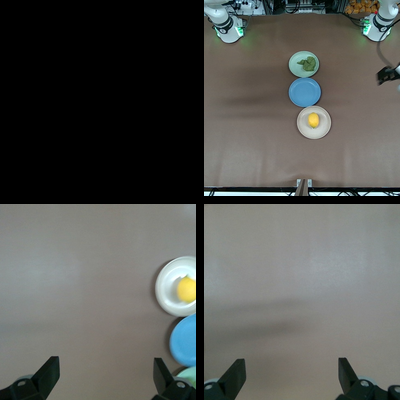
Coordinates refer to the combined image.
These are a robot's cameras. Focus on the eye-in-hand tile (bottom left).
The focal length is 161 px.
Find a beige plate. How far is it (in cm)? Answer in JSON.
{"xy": [165, 288], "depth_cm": 54.6}
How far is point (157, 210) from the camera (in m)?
0.515
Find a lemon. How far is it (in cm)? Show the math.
Location: (188, 289)
Edges: (182, 301), (193, 279)
Apparent size = sqrt((193 - 182)**2 + (301 - 279)**2) = 25 px
Actual size ~ 7.4 cm
Distance = focal length * actual size / apparent size = 161 * 7.4 / 25 = 47.7 cm
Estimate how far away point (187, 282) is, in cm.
49.8
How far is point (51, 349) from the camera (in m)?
0.564
